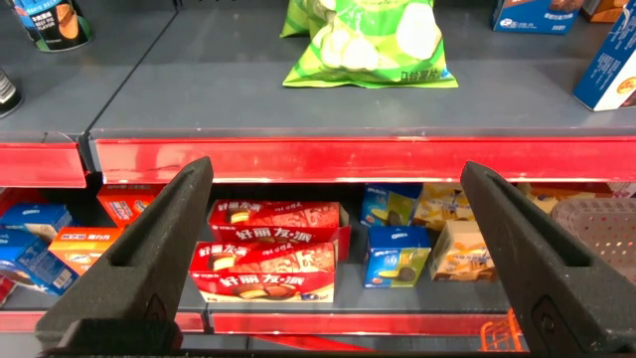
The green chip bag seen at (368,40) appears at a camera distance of 29.7 centimeters.
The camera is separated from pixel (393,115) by 30.9 centimeters.
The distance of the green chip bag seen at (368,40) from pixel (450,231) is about 36.9 centimeters.
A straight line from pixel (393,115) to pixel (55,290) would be 67.9 centimeters long.
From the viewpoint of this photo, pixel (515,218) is 9.2 centimeters away.
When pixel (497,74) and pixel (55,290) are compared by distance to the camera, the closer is pixel (497,74).
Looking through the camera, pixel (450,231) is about 54.2 centimeters away.
